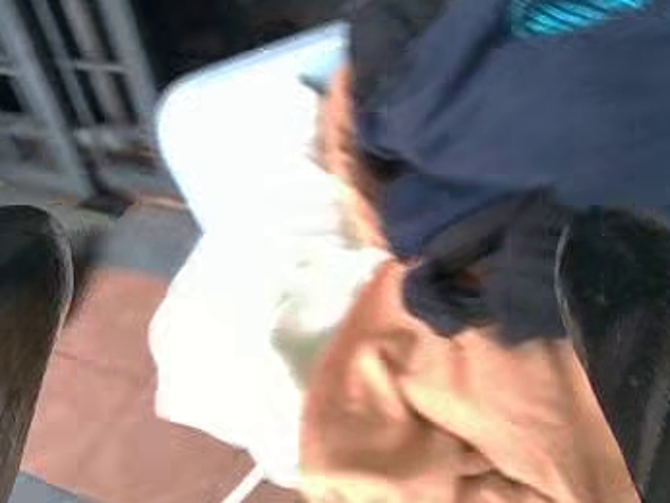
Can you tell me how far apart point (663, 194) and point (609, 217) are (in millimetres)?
185

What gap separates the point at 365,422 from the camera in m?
0.322

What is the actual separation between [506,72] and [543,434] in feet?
0.439

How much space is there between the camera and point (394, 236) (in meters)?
0.361

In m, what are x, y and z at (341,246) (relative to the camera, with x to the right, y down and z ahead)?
(0.003, -0.002, 0.402)

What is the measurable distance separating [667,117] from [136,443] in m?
0.896

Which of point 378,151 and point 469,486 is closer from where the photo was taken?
point 469,486

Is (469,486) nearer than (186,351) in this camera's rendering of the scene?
Yes

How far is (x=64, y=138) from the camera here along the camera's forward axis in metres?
1.272

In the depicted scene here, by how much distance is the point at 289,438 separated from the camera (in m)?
0.353

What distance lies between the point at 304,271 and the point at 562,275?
0.952ft

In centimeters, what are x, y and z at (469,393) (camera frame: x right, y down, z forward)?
(4.9, 5.3, 30.1)

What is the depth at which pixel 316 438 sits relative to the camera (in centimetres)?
32.7

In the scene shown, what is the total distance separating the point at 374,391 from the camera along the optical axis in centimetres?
32.8

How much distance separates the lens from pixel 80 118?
1279mm

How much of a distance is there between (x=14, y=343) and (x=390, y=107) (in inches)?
12.32

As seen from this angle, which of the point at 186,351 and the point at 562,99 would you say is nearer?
the point at 562,99

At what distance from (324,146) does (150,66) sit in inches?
31.47

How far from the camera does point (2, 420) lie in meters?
0.079

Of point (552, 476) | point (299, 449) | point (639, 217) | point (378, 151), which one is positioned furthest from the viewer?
point (378, 151)

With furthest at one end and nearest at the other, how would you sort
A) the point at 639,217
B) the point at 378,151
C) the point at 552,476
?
the point at 378,151 → the point at 552,476 → the point at 639,217

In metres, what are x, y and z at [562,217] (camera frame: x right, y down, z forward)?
(0.080, -0.012, 0.287)

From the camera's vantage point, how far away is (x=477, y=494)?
29.5cm
